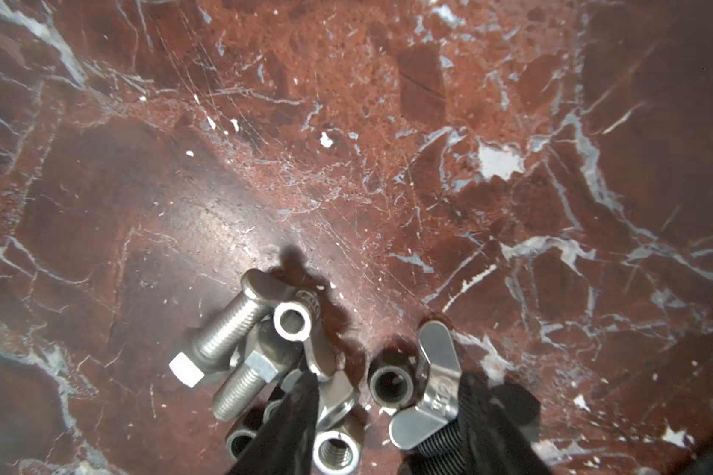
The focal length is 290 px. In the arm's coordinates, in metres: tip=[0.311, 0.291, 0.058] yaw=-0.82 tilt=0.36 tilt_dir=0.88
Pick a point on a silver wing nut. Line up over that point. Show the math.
Silver wing nut: pixel (433, 384)
Going straight down, the gripper lands at: (392, 319)
Offset right in the picture ≈ 0.019 m
Offset up in the picture ≈ -0.021 m
Picture right, in the arm's axes = (cos(yaw), sin(yaw)) = (cos(-0.82), sin(-0.82)) = (0.682, -0.731)
Picture up, in the arm's axes = (-sin(yaw), cos(yaw)) = (0.731, 0.682)
Move = offset right × picture right + offset up × picture up = 0.019 × (0.682, -0.731) + (-0.021) × (0.731, 0.682) = (-0.002, -0.028) m
New position = tip + move = (0.311, 0.291) + (-0.002, -0.028) = (0.309, 0.263) m
Distance to move = √((-0.002)² + (-0.028)²) = 0.028 m
Lined up already (within 0.02 m)? 0.028 ≥ 0.02, so no
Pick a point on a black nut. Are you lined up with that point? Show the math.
Black nut: pixel (391, 388)
Going straight down, the gripper lands at: (392, 319)
Offset right in the picture ≈ 0.000 m
Offset up in the picture ≈ -0.029 m
Picture right, in the arm's axes = (cos(yaw), sin(yaw)) = (cos(-0.82), sin(-0.82)) = (0.682, -0.731)
Picture up, in the arm's axes = (-sin(yaw), cos(yaw)) = (0.731, 0.682)
Move = offset right × picture right + offset up × picture up = 0.000 × (0.682, -0.731) + (-0.029) × (0.731, 0.682) = (-0.021, -0.020) m
New position = tip + move = (0.311, 0.291) + (-0.021, -0.020) = (0.290, 0.271) m
Distance to move = √((-0.021)² + (-0.020)²) = 0.029 m
Lined up (within 0.02 m)? 0.029 ≥ 0.02, so no
